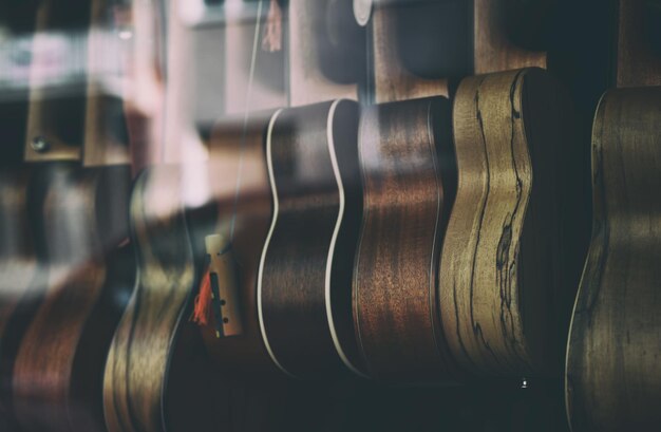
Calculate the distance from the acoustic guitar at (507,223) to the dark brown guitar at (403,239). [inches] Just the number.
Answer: 4.8
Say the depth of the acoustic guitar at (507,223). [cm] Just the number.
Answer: 140.9
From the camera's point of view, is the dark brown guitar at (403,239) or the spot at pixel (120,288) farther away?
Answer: spot at pixel (120,288)
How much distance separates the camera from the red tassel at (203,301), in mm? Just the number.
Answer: 1558
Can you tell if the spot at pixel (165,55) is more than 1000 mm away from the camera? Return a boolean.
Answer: true
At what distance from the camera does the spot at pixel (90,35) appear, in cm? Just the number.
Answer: 186.6
